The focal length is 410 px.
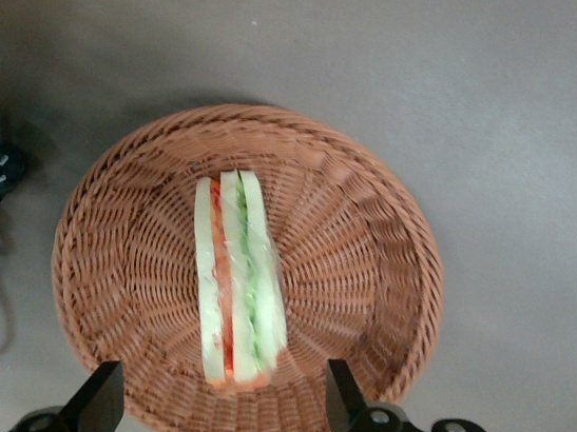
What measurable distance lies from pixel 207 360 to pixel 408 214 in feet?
0.524

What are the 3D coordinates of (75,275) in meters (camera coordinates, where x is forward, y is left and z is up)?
(0.309, 0.163, -0.046)

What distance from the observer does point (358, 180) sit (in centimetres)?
28.5

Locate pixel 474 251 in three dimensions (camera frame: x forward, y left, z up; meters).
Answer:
(0.341, -0.154, -0.029)

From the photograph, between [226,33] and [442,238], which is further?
[442,238]

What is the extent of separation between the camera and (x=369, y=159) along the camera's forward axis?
268 mm

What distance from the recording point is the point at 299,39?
297mm

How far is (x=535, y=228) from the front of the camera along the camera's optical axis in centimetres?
33.3

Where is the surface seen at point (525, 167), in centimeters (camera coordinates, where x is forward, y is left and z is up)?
(31.9, -18.4, 3.8)

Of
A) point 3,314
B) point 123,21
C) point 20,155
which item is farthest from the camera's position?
point 3,314

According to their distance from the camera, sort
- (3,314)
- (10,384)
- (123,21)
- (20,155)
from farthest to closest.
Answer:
(10,384)
(3,314)
(20,155)
(123,21)

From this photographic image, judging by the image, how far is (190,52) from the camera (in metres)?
0.302

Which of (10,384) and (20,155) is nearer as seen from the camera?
(20,155)

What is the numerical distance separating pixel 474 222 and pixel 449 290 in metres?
0.062

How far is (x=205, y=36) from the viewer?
298 mm

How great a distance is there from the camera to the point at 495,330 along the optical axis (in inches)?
14.29

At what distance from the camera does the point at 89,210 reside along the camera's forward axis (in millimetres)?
291

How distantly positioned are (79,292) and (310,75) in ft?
0.803

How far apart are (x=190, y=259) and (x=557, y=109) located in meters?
0.307

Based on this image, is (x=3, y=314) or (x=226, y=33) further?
(x=3, y=314)

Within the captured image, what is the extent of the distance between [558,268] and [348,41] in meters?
0.253

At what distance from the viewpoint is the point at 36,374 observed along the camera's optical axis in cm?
39.8

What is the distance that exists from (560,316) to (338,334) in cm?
19.3
